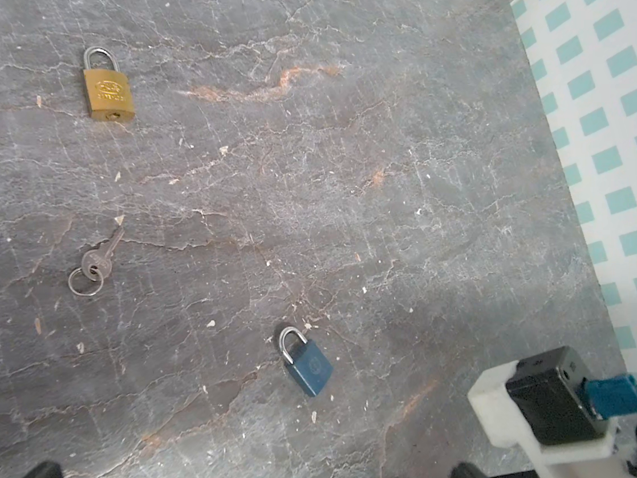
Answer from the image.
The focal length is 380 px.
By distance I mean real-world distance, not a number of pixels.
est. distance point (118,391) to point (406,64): 41.9 centimeters.
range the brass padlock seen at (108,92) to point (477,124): 44.0 centimeters.
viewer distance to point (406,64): 45.3 centimeters.
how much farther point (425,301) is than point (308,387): 11.6 centimeters.
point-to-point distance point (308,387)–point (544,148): 55.4 centimeters.
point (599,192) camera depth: 66.6 centimeters.
